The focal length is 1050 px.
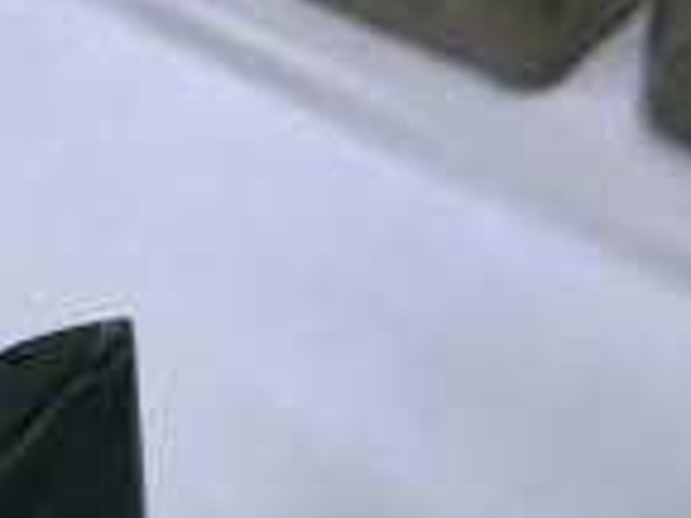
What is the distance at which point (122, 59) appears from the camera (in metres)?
0.26

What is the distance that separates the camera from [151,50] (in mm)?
259

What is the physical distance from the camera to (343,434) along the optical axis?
0.575 feet

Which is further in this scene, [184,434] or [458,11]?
[458,11]

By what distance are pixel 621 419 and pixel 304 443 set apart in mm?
53

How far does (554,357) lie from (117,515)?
0.10 metres

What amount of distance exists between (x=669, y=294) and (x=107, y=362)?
4.84 inches

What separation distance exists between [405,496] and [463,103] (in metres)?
0.10

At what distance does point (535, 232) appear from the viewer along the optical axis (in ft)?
0.65

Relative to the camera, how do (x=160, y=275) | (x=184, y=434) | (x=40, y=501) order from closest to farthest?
(x=40, y=501) → (x=184, y=434) → (x=160, y=275)

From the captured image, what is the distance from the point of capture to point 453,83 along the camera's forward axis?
233 millimetres

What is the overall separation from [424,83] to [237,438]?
0.317 ft

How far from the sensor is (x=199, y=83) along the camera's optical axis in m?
0.25

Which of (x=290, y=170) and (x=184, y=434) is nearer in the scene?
(x=184, y=434)

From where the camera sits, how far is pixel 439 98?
23.1cm

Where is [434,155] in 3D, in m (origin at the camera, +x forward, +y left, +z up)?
(0.218, -0.019, 0.021)

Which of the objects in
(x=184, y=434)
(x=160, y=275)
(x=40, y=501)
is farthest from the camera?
(x=160, y=275)

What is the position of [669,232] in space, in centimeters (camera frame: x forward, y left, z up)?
(19.4, -6.2, 0.5)

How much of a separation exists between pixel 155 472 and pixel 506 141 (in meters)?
0.10

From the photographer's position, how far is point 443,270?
19.6 cm

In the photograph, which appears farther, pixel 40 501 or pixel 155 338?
pixel 155 338

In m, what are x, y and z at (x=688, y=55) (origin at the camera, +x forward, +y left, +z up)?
(0.192, -0.065, 0.039)

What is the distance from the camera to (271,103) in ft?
0.78
